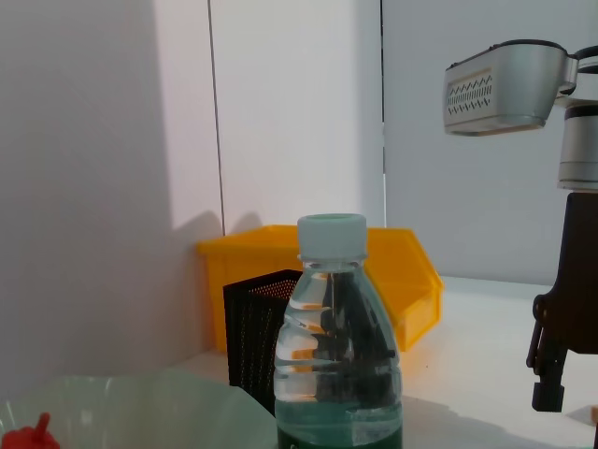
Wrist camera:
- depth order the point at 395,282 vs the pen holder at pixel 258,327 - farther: The point at 395,282.
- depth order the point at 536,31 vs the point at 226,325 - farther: The point at 536,31.
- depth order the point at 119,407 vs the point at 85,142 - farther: The point at 85,142.
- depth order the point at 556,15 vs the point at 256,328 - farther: The point at 556,15.
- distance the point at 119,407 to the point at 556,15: 0.767 m.
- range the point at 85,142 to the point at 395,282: 0.341 m.
